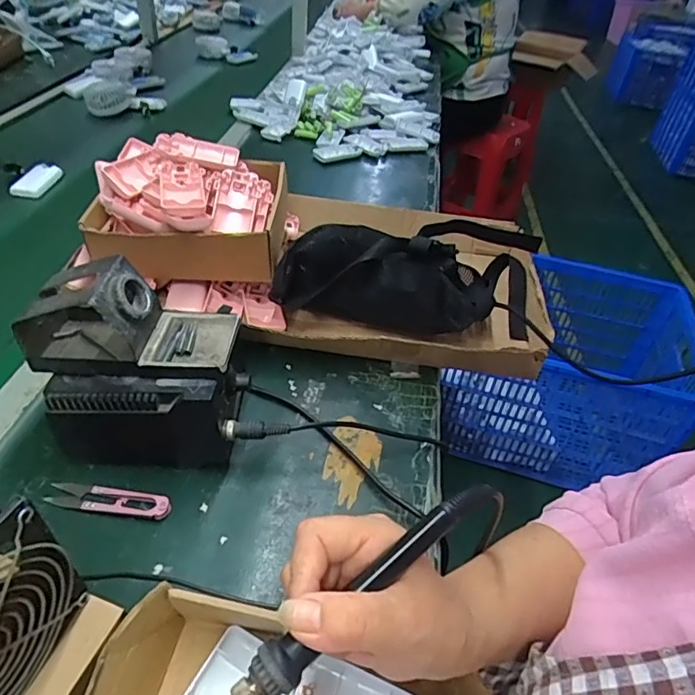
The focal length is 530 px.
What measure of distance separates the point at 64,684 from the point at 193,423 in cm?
19.7

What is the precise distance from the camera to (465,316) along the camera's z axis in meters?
0.597

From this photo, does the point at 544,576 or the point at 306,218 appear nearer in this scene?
the point at 544,576

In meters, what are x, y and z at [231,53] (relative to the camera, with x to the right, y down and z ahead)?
(-0.358, -0.907, 1.623)

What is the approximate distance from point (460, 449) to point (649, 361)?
58.4cm

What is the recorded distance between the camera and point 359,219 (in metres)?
0.800

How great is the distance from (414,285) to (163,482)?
1.092 feet

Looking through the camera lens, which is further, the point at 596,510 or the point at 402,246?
the point at 402,246

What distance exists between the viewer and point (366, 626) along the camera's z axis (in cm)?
23.1

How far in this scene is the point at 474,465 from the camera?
1.403 m

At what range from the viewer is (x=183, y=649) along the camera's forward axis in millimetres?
364

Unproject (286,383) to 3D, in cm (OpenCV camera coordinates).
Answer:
(-6.6, 3.9, 56.8)

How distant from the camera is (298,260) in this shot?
589mm

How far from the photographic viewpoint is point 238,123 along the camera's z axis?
3.848 feet

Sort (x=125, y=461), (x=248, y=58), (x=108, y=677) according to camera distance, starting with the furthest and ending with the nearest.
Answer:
(x=248, y=58), (x=125, y=461), (x=108, y=677)

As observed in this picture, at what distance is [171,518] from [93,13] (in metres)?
1.961

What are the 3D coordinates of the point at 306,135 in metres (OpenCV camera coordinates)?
(-0.088, -0.459, 1.140)

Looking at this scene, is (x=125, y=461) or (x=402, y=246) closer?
(x=125, y=461)

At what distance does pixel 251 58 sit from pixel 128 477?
1.599 m

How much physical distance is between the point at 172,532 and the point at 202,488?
46 millimetres

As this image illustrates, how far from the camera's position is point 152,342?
0.443 metres

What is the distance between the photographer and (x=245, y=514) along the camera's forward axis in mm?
449

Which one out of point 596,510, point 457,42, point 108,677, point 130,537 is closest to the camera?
point 108,677
